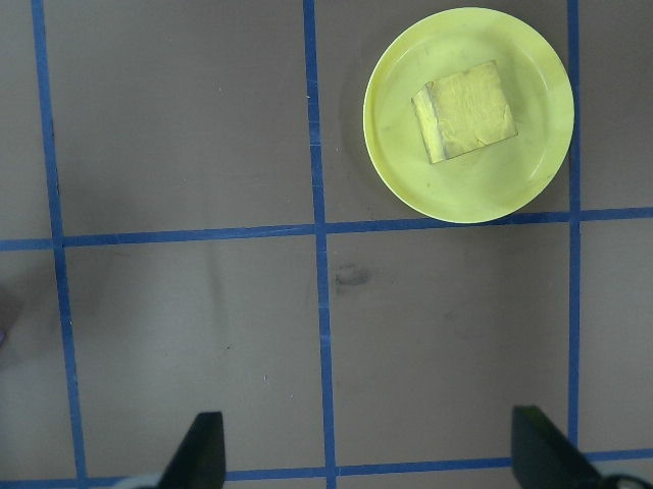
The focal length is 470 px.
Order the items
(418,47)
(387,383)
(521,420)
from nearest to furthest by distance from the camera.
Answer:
(521,420) → (418,47) → (387,383)

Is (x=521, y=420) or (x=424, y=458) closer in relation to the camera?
(x=521, y=420)

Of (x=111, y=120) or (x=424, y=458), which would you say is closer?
(x=111, y=120)

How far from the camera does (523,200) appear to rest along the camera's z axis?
0.42 meters

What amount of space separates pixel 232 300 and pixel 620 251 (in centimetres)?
37.0

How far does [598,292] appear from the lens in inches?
17.64

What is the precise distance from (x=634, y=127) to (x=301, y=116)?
1.004 ft

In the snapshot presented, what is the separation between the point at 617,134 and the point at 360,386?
0.34m

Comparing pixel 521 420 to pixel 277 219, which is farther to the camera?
pixel 277 219

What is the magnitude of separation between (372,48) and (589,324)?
330 mm

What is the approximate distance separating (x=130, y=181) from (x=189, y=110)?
8.5 centimetres

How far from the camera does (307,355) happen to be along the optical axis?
452 millimetres

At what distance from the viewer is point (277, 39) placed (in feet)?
1.38

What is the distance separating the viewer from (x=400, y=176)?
0.43m

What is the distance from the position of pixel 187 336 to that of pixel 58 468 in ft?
0.61

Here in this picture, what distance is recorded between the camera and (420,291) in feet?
1.47

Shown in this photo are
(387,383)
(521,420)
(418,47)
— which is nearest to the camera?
(521,420)

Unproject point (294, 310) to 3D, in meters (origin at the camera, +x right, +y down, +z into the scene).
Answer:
(-0.034, 0.063, 0.447)

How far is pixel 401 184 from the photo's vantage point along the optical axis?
430 mm

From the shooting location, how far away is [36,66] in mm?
422

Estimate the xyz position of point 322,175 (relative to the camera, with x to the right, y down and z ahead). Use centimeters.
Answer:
(-0.7, -6.3, 43.5)

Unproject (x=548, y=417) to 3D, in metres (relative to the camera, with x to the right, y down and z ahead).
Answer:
(0.213, 0.170, 0.460)

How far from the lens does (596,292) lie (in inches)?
17.64
